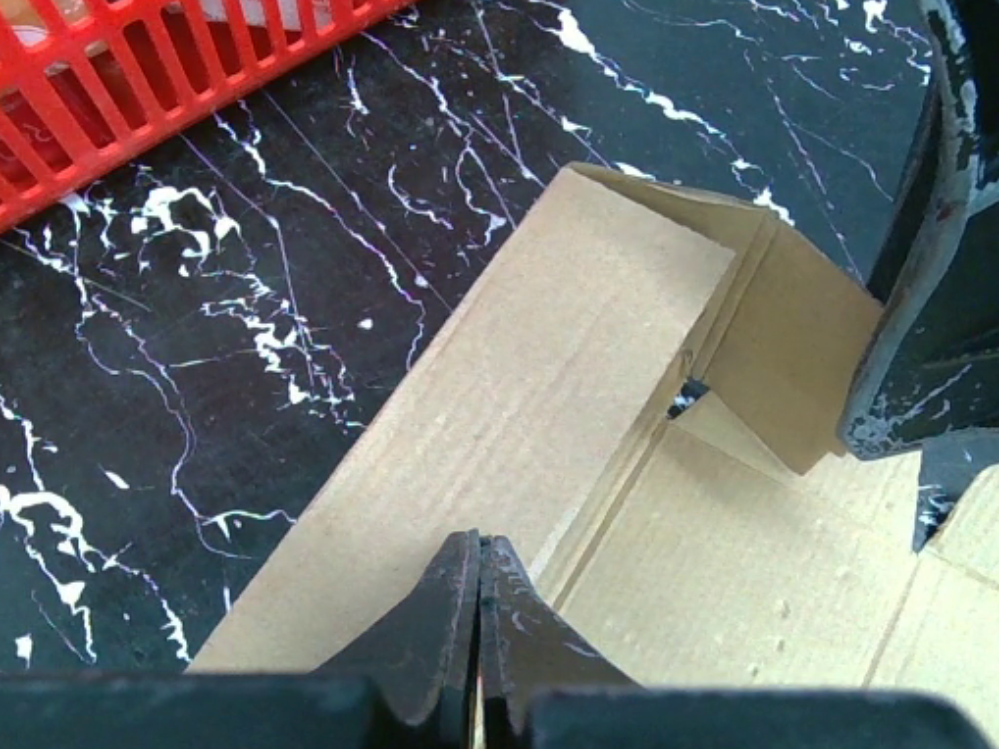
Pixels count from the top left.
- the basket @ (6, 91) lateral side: left
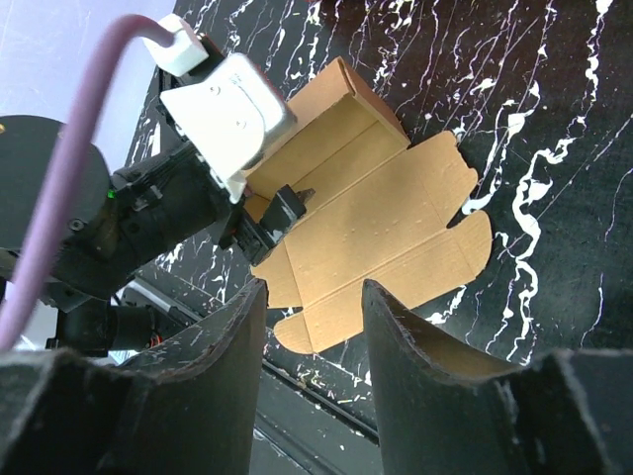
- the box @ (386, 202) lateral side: right
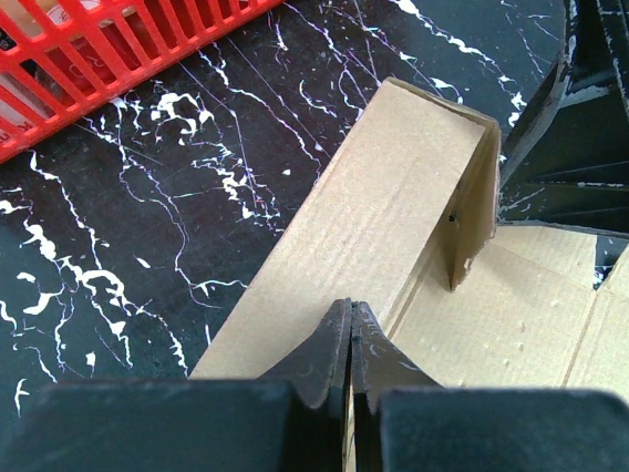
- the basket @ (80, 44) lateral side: left
